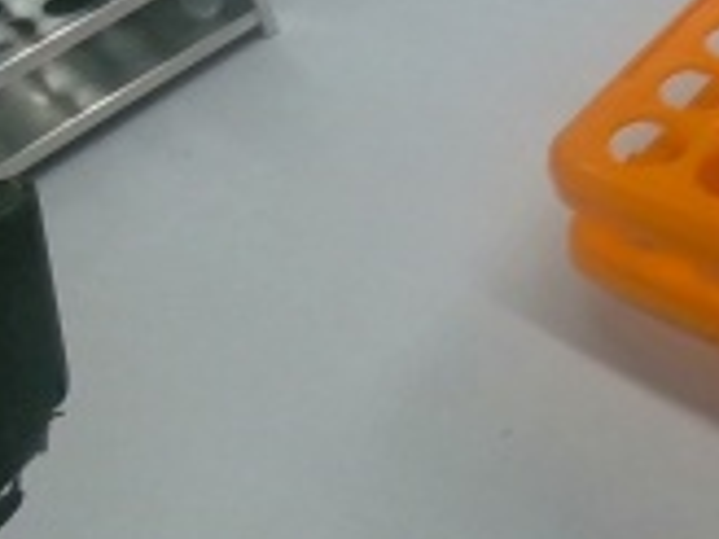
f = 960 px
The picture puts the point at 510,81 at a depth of 12.4 inches.
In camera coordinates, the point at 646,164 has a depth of 8.1 inches.
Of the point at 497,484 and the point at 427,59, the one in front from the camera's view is the point at 497,484.
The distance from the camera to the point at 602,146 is 8.4 inches.
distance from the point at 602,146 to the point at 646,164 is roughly 0.5 inches
